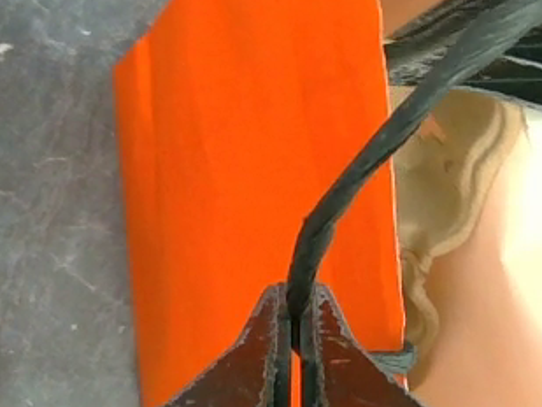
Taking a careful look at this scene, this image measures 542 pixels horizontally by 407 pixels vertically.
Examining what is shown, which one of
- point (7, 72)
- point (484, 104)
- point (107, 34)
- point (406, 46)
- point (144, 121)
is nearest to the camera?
point (406, 46)

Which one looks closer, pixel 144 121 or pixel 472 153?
pixel 472 153

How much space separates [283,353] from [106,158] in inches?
12.37

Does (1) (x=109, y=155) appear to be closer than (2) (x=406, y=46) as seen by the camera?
No

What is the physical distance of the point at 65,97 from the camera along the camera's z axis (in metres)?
0.392

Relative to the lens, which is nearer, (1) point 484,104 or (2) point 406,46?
(2) point 406,46

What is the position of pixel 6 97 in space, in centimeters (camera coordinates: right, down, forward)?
(-14.3, -5.7, 37.8)

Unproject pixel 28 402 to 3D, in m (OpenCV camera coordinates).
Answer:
(-0.128, 0.105, 0.368)

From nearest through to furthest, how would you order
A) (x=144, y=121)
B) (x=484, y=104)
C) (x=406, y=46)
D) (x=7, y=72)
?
1. (x=406, y=46)
2. (x=484, y=104)
3. (x=144, y=121)
4. (x=7, y=72)

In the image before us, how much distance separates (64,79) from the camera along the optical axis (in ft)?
1.290

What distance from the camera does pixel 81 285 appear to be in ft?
1.267

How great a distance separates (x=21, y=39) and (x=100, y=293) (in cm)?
14.7

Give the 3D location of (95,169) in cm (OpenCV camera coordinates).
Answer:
(-9.9, -1.9, 39.6)

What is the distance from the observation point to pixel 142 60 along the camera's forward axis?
349 millimetres

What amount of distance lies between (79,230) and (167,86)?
0.115m

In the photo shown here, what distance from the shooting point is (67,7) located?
398 mm

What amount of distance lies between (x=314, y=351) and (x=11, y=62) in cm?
33.0

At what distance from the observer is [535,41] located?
0.210 metres

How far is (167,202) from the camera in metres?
0.327

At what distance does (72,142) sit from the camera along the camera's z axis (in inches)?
15.43

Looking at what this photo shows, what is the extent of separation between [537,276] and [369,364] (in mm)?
159

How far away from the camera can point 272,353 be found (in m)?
0.102
